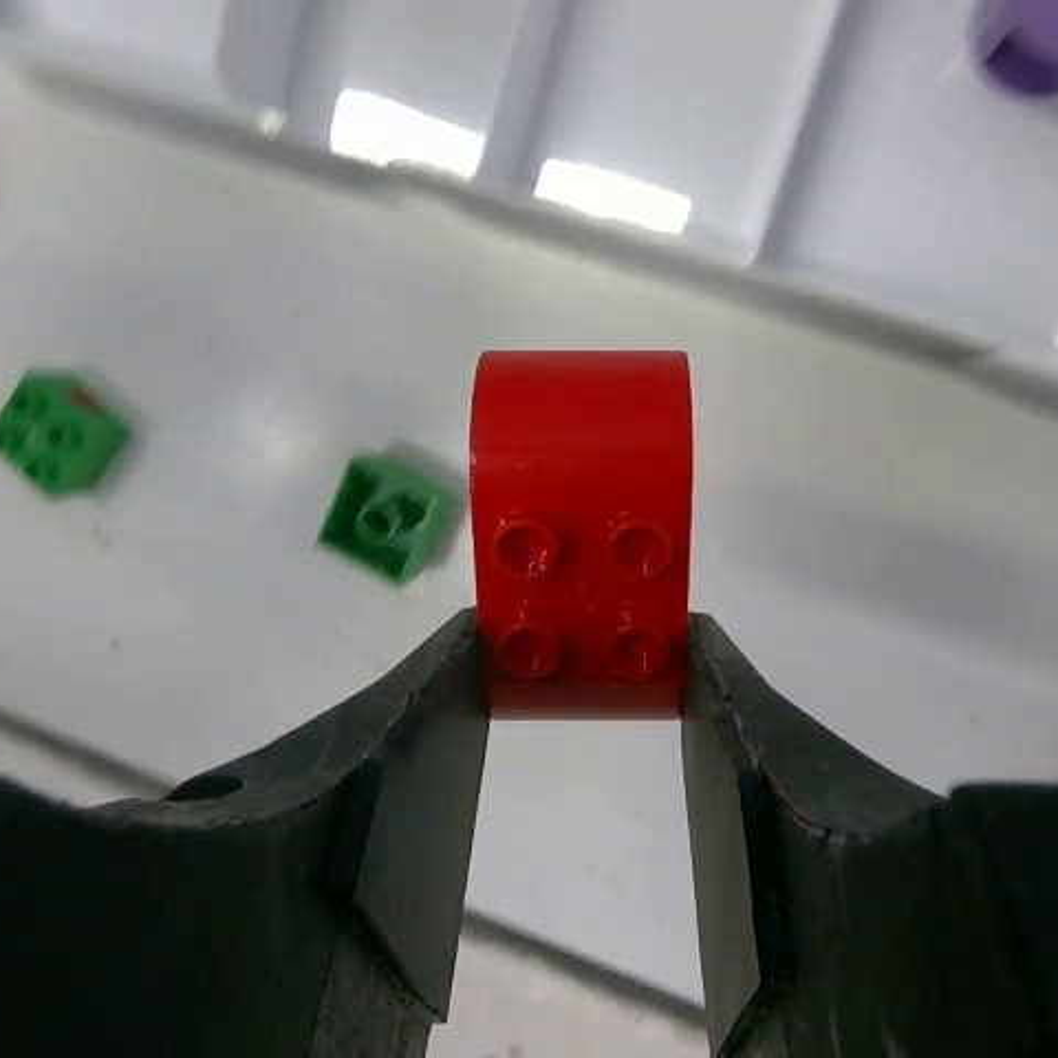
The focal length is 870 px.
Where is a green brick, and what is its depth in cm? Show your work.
Position in the image: (54, 430)
Edge pixels: (22, 474), (91, 395)
Apparent size = sqrt((91 - 22)^2 + (474 - 395)^2) = 105 px
Actual size: about 3.5 cm
Distance = focal length * actual size / apparent size = 870 * 3.5 / 105 = 29.0 cm
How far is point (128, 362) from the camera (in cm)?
29.9
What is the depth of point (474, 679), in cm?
12.8
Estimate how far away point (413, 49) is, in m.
0.263
